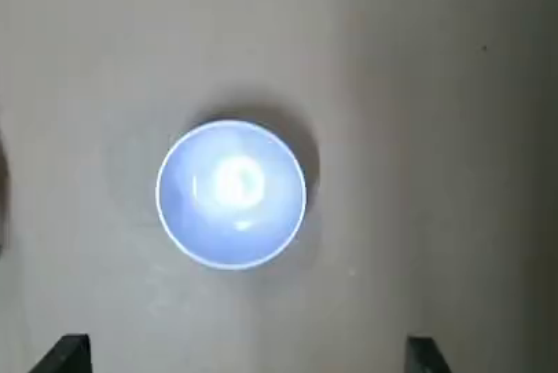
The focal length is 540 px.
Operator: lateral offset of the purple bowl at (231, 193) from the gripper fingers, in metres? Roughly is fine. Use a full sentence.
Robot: The left/right displacement of the purple bowl at (231, 193) relative to the tool tip is 0.05 metres to the left.
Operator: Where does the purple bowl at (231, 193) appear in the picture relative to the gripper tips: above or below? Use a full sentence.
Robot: In the picture, the purple bowl at (231, 193) is above the gripper tips.
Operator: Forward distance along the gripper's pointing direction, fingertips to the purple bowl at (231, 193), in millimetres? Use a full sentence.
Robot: Along where the gripper points, the separation between its tips and the purple bowl at (231, 193) is 367 millimetres.
